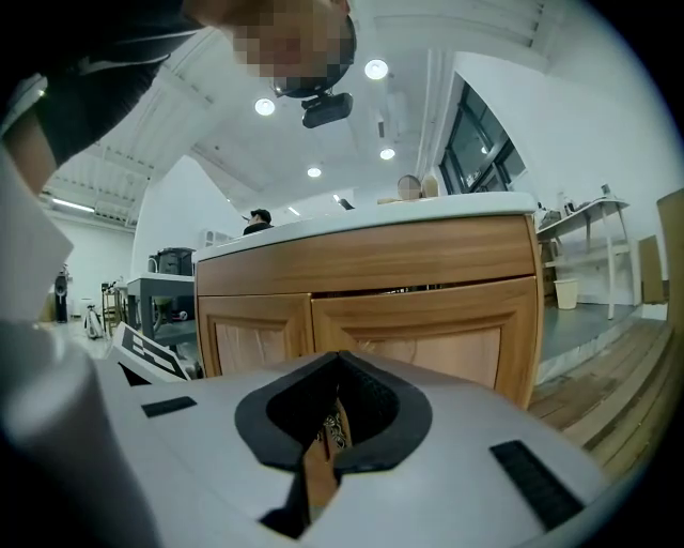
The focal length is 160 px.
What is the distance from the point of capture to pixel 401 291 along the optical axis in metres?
0.17

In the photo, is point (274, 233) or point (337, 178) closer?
point (274, 233)

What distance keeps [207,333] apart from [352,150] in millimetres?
6524

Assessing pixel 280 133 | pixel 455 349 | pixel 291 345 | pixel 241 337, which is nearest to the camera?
pixel 455 349

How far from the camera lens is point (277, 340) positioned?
202 millimetres

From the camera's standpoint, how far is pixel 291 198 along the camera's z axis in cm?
705.3

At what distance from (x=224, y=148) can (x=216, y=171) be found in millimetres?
1341

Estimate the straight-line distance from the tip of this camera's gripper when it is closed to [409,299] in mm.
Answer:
94

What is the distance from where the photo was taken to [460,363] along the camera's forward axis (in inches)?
5.45

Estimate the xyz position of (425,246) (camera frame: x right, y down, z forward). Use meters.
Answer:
(0.089, -0.025, 0.158)

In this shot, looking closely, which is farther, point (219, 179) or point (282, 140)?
point (219, 179)

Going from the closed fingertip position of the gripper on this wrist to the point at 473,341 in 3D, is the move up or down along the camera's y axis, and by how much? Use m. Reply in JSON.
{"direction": "down", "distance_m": 0.024}

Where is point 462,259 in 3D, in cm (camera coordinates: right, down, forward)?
(12.7, -1.1, 14.7)

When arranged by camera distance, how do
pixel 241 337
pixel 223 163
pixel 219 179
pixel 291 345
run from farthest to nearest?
1. pixel 219 179
2. pixel 223 163
3. pixel 241 337
4. pixel 291 345

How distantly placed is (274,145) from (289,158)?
2.669ft

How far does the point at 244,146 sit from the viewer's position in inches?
165.63

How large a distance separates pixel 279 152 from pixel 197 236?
4.12 metres

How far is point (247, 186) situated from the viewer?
629.1 cm

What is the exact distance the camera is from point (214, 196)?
3270 millimetres

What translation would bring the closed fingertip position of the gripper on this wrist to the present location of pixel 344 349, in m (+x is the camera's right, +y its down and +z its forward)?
(0.011, 0.037, 0.066)

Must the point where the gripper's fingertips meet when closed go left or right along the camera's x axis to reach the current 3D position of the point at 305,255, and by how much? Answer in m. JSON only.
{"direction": "left", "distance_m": 0.037}

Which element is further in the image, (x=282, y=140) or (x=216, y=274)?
(x=282, y=140)

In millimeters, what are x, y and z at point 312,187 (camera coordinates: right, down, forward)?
(-1262, -3640, 6650)

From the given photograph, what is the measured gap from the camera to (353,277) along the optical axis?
0.585 feet

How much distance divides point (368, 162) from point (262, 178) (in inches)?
173.31

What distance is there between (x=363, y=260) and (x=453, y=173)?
577.4 cm

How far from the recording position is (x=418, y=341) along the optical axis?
153mm
